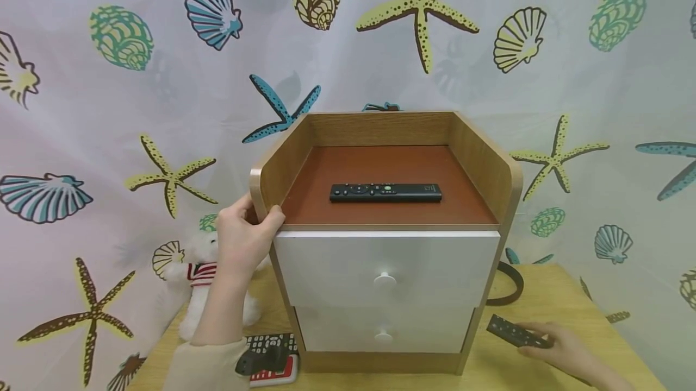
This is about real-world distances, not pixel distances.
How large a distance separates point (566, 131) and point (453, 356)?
1.776ft

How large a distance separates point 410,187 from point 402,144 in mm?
218

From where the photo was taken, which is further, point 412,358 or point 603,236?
point 603,236

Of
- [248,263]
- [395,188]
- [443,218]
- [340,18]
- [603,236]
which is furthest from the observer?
[603,236]

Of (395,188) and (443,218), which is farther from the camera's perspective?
(395,188)

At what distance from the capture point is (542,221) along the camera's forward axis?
2.399 feet

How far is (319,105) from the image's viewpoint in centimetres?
57.6

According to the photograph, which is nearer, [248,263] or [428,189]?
[248,263]

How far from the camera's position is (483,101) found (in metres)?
0.564

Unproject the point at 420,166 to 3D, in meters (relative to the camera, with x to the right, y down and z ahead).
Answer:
(0.090, -0.050, 0.489)

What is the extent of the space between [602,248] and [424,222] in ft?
1.801

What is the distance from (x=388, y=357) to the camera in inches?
20.00

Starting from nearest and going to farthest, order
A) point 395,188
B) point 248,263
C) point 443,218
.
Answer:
point 248,263 < point 443,218 < point 395,188

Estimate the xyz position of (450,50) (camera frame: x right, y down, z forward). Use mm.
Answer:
(147, -281, 511)

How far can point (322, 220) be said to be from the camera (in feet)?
1.191

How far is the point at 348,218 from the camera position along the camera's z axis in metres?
0.363

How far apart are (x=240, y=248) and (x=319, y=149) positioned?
327mm

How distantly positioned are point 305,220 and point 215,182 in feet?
1.308

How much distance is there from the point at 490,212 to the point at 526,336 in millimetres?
302

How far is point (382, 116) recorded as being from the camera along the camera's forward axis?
1.836 ft

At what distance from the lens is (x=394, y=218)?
36.1 cm

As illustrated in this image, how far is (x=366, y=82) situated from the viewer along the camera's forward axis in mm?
550

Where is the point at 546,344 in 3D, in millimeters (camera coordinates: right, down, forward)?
(299, 281, 484)
